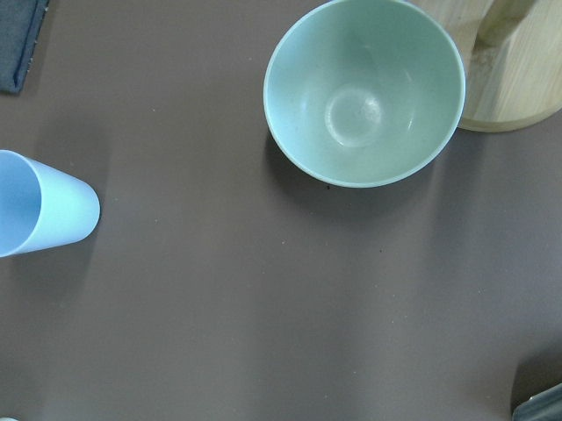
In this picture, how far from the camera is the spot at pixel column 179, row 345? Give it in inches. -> approximately 13.5 in
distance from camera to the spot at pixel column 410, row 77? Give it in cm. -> approximately 30.6 cm
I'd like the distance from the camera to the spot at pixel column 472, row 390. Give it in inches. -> approximately 11.9 in
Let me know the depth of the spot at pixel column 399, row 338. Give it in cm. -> approximately 31.4 cm
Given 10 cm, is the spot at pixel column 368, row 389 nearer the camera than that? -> no
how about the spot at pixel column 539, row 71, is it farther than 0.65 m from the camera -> no
